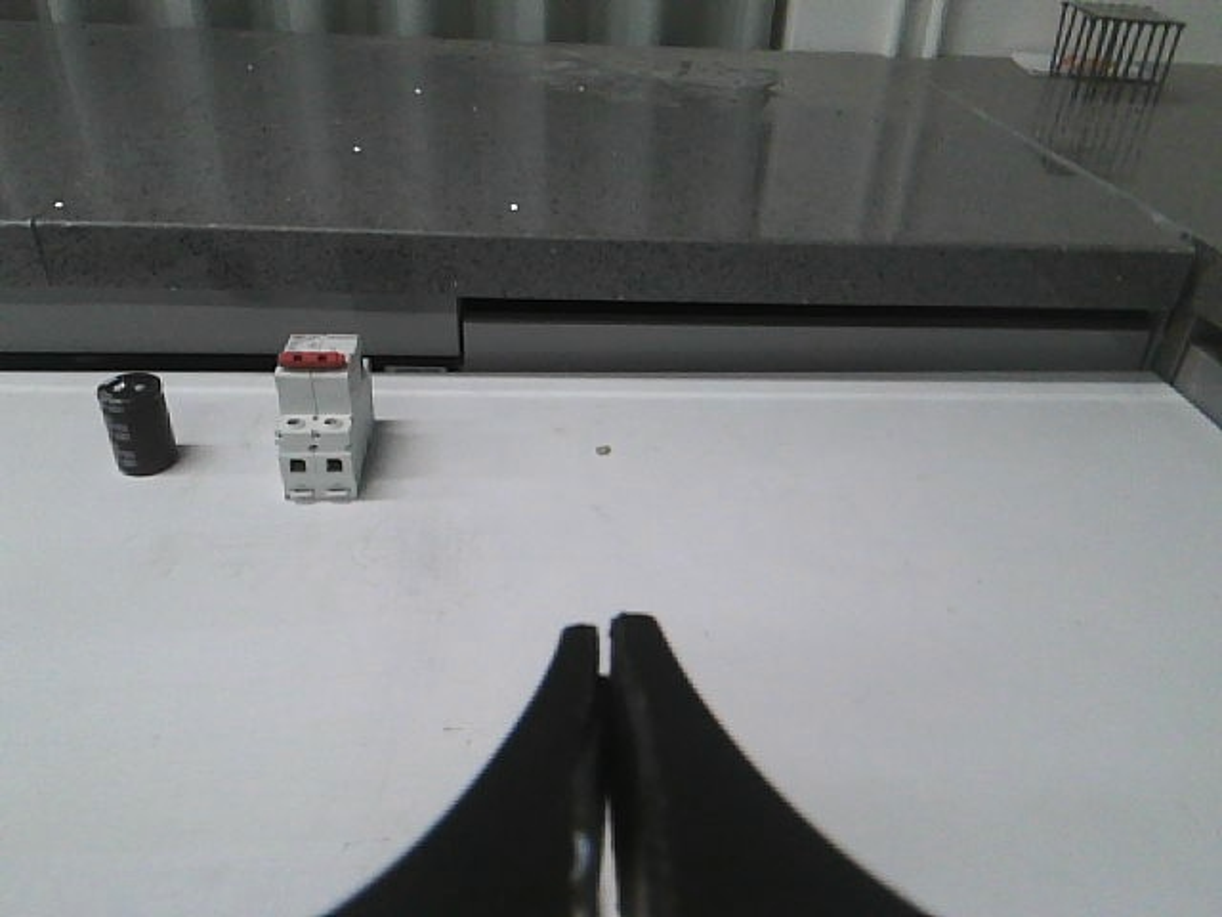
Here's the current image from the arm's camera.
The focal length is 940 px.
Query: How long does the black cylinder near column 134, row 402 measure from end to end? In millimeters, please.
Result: 51 millimeters
